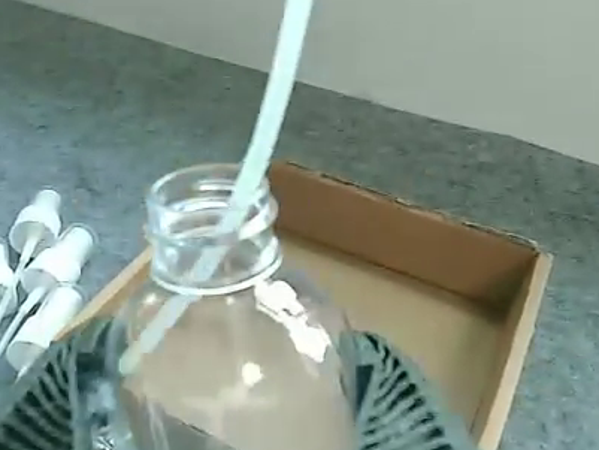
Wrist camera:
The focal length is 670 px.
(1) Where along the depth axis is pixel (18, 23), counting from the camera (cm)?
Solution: Around 54.7 cm.
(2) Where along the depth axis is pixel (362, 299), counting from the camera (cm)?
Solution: Around 32.5 cm.
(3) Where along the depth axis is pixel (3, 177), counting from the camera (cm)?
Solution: Around 38.0 cm.
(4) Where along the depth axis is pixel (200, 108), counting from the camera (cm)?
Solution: Around 45.9 cm.
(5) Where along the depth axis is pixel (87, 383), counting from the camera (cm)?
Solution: Around 10.4 cm.
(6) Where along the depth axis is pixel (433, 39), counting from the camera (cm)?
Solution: Around 44.4 cm.
